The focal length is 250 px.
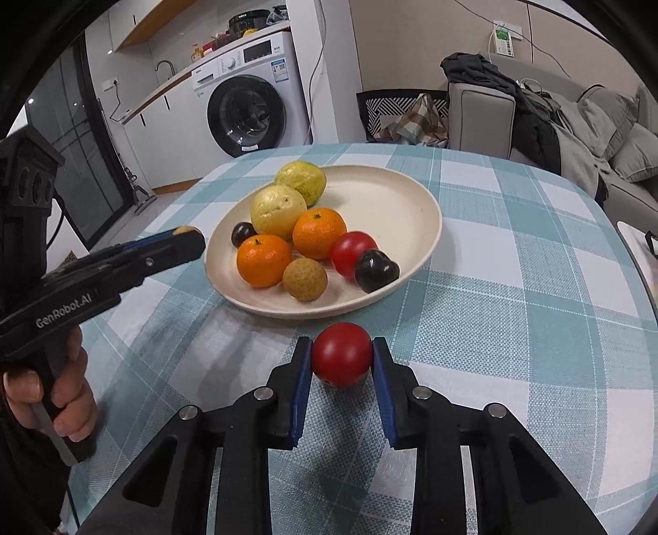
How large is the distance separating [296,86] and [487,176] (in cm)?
100.6

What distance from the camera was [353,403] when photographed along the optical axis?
12.5 centimetres

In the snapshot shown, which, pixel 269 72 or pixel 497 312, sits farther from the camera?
pixel 269 72

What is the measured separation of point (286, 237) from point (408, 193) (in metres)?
0.118

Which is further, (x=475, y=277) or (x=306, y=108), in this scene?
(x=306, y=108)

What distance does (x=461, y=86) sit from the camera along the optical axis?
1.816 feet

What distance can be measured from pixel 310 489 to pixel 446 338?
116 millimetres

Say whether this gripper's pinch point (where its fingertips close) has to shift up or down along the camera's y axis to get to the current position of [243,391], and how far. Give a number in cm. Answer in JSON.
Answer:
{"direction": "down", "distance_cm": 2.9}

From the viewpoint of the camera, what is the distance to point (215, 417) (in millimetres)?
66

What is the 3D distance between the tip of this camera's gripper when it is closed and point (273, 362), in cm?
4.8

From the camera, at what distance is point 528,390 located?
107mm

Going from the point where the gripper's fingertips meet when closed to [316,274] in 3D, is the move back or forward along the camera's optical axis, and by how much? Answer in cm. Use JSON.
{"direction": "forward", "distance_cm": 2.7}

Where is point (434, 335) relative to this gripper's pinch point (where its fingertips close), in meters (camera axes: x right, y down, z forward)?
(0.056, -0.006, 0.014)

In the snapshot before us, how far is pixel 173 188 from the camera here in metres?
1.661

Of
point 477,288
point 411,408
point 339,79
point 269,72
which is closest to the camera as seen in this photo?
point 411,408

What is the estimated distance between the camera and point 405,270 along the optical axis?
0.541ft

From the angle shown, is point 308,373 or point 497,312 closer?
point 308,373

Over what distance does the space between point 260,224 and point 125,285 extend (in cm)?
11.4

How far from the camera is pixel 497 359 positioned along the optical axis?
12.5 cm

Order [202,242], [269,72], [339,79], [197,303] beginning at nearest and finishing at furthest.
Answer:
[202,242] < [197,303] < [269,72] < [339,79]

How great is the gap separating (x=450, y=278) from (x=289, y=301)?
116mm

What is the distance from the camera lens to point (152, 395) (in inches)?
5.32

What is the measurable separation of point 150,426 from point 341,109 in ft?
4.189

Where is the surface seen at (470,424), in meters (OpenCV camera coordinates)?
(0.041, 0.044, 0.063)

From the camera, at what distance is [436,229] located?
0.166m

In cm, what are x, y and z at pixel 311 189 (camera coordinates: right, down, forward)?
(-2.8, -9.0, 22.4)

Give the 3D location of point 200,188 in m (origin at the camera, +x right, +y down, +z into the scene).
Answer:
(-0.252, -0.171, 0.376)
